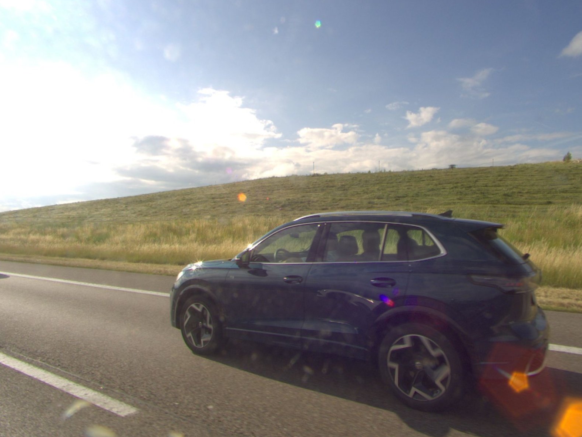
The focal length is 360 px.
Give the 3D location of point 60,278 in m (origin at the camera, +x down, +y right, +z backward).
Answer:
(1.86, -7.44, -12.05)

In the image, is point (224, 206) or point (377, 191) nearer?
point (377, 191)

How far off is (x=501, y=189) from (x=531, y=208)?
10.2 metres

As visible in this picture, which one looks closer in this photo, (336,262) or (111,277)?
(336,262)

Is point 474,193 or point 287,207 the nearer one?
point 474,193

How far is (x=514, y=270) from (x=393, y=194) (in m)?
43.7

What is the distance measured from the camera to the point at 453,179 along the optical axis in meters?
54.3

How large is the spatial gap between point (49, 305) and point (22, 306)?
0.57m

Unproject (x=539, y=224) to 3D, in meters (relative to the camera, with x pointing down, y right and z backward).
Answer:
(0.35, 14.93, -21.13)

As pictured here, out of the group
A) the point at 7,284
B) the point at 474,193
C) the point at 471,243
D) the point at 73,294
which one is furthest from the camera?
the point at 474,193

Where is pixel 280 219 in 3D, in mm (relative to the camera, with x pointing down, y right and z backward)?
(130, -958, -33655)

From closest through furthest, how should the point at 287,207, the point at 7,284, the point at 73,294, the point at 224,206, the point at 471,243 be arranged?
1. the point at 471,243
2. the point at 73,294
3. the point at 7,284
4. the point at 287,207
5. the point at 224,206

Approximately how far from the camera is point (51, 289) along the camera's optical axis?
9.57 metres

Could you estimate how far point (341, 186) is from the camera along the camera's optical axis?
6186cm

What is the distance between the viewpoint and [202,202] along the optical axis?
218ft

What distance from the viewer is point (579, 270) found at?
9.27m

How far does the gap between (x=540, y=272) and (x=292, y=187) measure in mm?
66961

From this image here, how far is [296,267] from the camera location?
369 cm

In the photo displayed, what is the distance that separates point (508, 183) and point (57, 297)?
4864cm

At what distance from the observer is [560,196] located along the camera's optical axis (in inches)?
1293

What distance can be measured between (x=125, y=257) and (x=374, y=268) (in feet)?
66.0

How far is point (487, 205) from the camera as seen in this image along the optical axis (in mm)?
32574

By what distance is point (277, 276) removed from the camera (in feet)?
12.5
